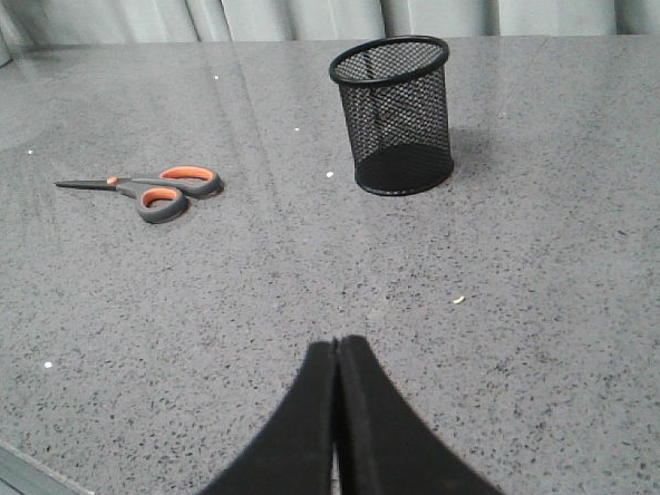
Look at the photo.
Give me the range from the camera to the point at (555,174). around 40.8 centimetres
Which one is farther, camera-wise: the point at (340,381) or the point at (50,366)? the point at (50,366)
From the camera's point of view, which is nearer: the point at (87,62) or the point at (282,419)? the point at (282,419)
